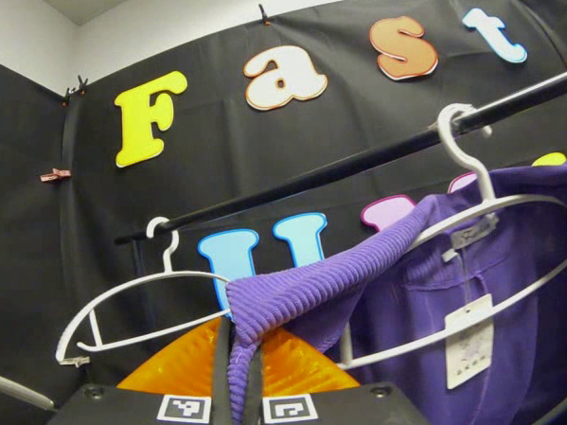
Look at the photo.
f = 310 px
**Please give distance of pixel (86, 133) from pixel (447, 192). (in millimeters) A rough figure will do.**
~1118 mm.

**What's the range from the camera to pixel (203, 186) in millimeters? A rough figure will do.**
~746 mm.

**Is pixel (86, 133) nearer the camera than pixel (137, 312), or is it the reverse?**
Pixel (137, 312).

